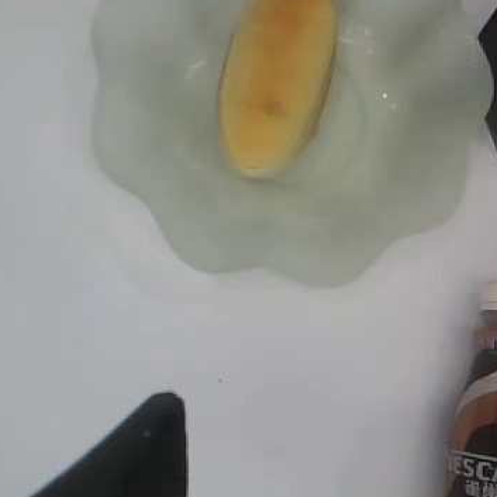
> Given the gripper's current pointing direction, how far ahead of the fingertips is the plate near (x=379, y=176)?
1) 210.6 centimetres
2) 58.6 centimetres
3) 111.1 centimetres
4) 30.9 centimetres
4)
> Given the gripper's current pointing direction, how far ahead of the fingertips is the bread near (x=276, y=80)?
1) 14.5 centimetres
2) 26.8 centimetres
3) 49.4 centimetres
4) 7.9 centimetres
2)
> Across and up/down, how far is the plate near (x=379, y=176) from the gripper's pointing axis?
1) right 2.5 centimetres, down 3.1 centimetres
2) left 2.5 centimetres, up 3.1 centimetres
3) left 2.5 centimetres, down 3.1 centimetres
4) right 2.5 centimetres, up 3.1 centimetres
1)
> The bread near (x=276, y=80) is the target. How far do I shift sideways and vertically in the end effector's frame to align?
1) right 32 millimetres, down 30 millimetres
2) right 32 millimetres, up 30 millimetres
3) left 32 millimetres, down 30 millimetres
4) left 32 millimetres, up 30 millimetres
4)
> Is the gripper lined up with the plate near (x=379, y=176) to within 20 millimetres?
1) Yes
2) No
2)
